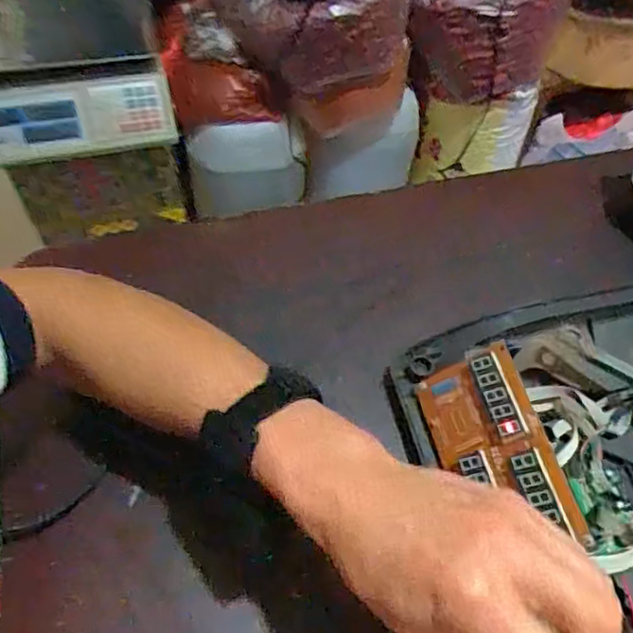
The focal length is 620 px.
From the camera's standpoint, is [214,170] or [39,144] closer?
[39,144]

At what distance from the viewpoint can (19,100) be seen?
40.20 inches

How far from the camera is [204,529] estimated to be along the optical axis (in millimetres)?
435

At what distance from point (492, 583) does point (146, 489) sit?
282 mm

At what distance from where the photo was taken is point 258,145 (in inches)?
44.73

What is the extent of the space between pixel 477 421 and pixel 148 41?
99.4cm

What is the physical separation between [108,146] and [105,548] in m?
0.804

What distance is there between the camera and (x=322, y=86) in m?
1.071

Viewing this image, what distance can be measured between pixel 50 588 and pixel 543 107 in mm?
1314

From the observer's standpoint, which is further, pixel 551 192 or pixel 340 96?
pixel 340 96

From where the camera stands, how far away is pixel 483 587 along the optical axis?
0.239m

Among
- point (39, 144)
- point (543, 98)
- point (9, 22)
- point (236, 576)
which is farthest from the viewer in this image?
point (543, 98)

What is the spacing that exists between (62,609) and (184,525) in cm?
9.3

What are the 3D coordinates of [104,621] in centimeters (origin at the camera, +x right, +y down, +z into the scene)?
(-14.1, 20.3, 41.1)

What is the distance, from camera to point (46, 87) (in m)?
1.019

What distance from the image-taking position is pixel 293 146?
1.150 m

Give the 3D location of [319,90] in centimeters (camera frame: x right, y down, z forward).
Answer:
(0.5, -38.6, 108.1)

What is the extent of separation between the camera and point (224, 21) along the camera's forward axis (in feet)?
3.416

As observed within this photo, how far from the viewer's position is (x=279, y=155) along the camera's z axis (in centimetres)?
114.9

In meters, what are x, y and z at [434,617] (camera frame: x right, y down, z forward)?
(0.048, 0.122, 0.248)

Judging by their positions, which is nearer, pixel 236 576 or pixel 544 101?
pixel 236 576

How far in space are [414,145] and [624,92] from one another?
0.478 metres

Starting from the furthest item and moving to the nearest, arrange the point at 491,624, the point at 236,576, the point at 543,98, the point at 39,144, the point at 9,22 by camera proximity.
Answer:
1. the point at 543,98
2. the point at 9,22
3. the point at 39,144
4. the point at 236,576
5. the point at 491,624
